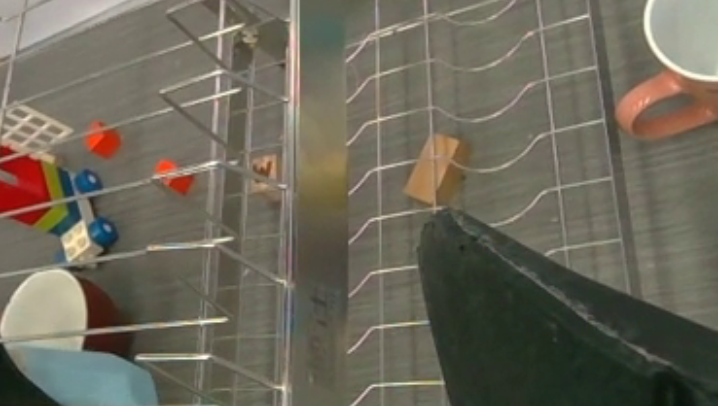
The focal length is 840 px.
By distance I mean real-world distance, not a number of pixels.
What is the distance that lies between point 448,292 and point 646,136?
42.9 cm

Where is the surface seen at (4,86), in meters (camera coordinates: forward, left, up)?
(0.979, 0.437, 0.143)

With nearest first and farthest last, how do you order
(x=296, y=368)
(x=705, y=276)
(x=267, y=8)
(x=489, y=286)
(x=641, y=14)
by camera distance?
1. (x=489, y=286)
2. (x=296, y=368)
3. (x=705, y=276)
4. (x=641, y=14)
5. (x=267, y=8)

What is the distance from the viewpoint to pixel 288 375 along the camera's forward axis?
0.24 meters

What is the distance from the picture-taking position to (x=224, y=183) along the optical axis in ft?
2.47

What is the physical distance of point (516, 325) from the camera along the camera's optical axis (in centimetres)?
11.6

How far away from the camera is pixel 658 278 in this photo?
562 mm

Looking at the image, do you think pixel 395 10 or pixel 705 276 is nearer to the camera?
pixel 705 276

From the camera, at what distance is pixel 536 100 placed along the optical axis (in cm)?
63.5

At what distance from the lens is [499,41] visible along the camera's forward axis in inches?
26.06

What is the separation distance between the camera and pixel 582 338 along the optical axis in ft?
0.32

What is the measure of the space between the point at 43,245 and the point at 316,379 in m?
0.68

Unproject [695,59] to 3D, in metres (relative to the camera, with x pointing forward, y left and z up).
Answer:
(0.540, -0.195, 0.087)

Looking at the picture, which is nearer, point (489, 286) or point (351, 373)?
point (489, 286)

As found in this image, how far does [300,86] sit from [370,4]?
0.49 meters

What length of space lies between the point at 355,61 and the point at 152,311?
28.6cm

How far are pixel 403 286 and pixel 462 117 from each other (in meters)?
0.13

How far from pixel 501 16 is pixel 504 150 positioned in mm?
110

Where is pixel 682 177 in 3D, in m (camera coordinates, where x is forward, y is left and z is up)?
(0.573, -0.196, 0.018)

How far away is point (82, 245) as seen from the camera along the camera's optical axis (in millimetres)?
784

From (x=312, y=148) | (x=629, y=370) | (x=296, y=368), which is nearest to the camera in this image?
(x=629, y=370)

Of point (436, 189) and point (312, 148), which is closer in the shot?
point (312, 148)

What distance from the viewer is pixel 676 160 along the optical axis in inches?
22.73
